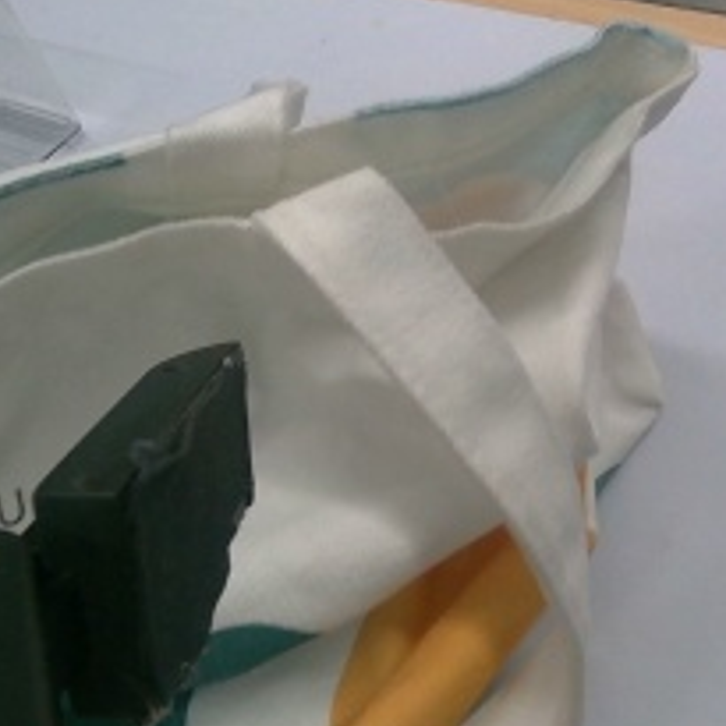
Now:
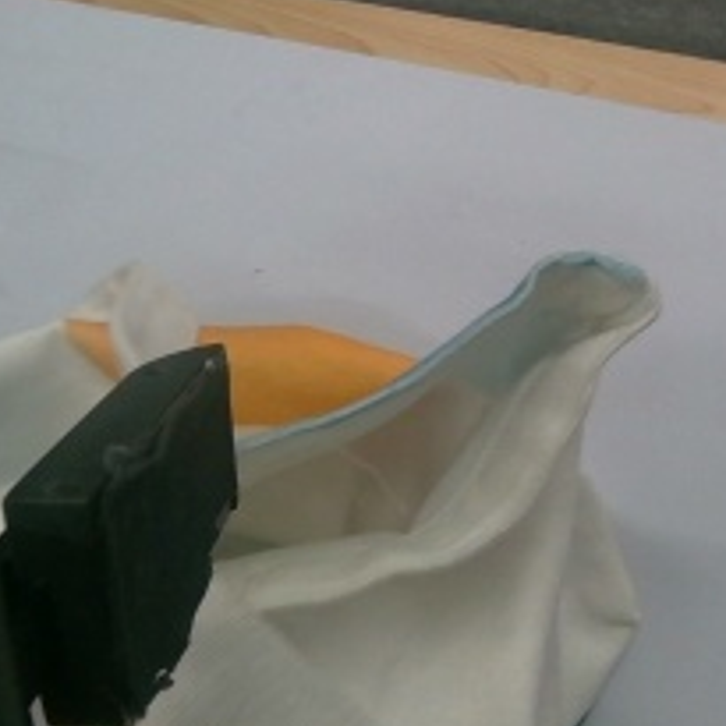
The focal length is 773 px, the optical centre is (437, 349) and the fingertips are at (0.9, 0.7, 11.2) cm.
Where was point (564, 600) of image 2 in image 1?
[598, 384]
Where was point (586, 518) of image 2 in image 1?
[620, 314]
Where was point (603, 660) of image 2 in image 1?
[632, 429]
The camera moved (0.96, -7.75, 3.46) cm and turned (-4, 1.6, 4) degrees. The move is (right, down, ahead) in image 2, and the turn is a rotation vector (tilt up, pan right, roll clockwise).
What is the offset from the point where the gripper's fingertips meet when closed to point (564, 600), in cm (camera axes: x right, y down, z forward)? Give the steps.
Same point in image 1: (598, 384)
Lens distortion: small
Without the rotation = (598, 384) rotated by (4, -1.6, -4) degrees = (576, 320)
Parallax in y = 320 - 600 = -280 px
Pixels from centre = 320 - 349 = -29 px
Depth = (focal length × move down - pixels from centre × move ahead) / parallax = (773 × (-7.75) - (-29) × 3.46) / (-280) = (-5990.75 - (-100.34)) / (-280) = -5890.41 / (-280) = 21.0 cm
Right of the camera = (x - centre x) × depth / focal length = (564 - 437) × 21.0 / 773 = 3.5 cm
Down from the camera = (y - centre y) × depth / focal length = (600 - 349) × 21.0 / 773 = 6.8 cm
From the fingertips = (right, down, depth) - fingertips = (3.5, 6.8, 21.0) - (0.9, 0.7, 11.2) = (2.6, 6.1, 9.8) cm
Would closing now pinch that exact spot? no
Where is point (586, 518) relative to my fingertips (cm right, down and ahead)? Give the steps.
Same point in image 1: (620, 314)
Lens distortion: small
Without the rotation = (620, 314) rotated by (4, -1.6, -4) degrees = (594, 248)
Parallax in y = 248 - 518 = -270 px
Pixels from centre = 248 - 349 = -101 px
Depth = (focal length × move down - pixels from centre × move ahead) / parallax = (773 × (-7.75) - (-101) × 3.46) / (-270) = (-5990.75 - (-349.46)) / (-270) = -5641.29 / (-270) = 20.9 cm
Right of the camera = (x - centre x) × depth / focal length = (586 - 437) × 20.9 / 773 = 4.0 cm
Down from the camera = (y - centre y) × depth / focal length = (518 - 349) × 20.9 / 773 = 4.6 cm
From the fingertips = (right, down, depth) - fingertips = (4.0, 4.6, 20.9) - (0.9, 0.7, 11.2) = (3.1, 3.9, 9.7) cm
Would closing now pinch that exact spot? no
